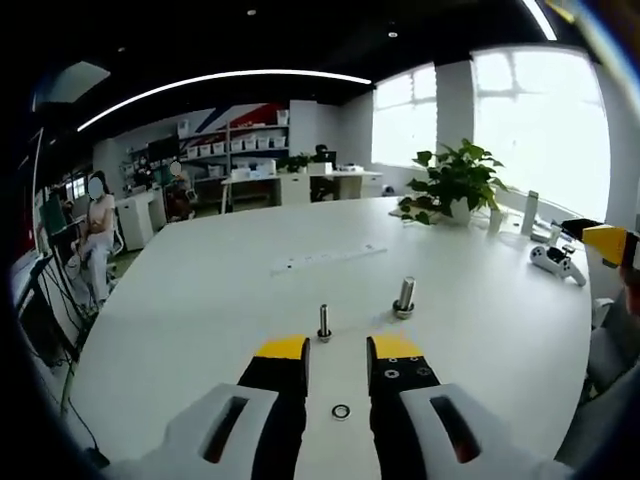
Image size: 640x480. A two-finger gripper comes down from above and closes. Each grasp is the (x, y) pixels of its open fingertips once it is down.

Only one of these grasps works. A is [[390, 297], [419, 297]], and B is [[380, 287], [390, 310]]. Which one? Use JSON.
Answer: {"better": "A", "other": "misses"}

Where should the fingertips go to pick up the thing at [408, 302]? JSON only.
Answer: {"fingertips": [[386, 296], [423, 299]]}

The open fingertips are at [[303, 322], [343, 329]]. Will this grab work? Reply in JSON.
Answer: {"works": true}

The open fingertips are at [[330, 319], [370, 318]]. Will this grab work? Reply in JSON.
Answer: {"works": false, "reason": "finger_hits_object"}

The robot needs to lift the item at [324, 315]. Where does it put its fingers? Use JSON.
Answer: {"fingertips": [[303, 323], [344, 323]]}

